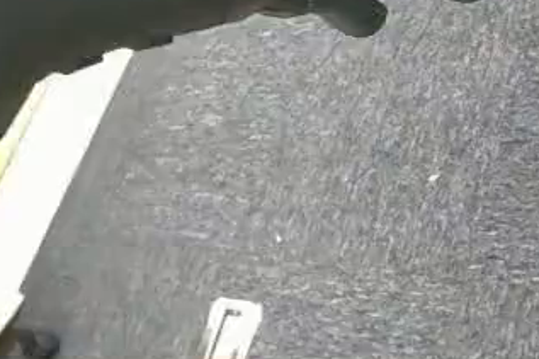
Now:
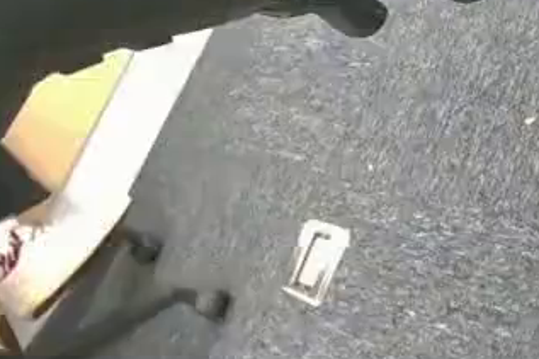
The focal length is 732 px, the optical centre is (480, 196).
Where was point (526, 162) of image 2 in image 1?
[433, 219]
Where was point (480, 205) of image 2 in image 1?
[392, 265]
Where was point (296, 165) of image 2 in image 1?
[201, 244]
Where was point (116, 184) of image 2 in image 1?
[6, 284]
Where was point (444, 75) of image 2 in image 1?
[346, 141]
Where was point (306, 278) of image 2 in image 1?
[220, 358]
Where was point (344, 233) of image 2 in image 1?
[256, 308]
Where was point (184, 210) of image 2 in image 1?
[82, 302]
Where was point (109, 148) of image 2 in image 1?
out of view
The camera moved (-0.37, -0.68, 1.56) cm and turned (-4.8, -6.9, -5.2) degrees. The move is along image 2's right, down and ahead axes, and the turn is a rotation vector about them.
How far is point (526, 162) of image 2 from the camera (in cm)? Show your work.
In image 1: (433, 219)
Lens distortion: small
Without the rotation = (433, 219) rotated by (4.8, 6.9, 5.2) degrees = (522, 157)
Parallax in y = 157 - 162 = -5 px, too small to triangulate
Depth by eye ≈ 80.1 cm
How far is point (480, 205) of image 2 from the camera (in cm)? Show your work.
In image 1: (392, 265)
Lens distortion: small
Without the rotation = (392, 265) rotated by (4.8, 6.9, 5.2) degrees = (478, 199)
Parallax in y = 199 - 205 = -6 px, too small to triangulate
Depth by eye ≈ 82.3 cm
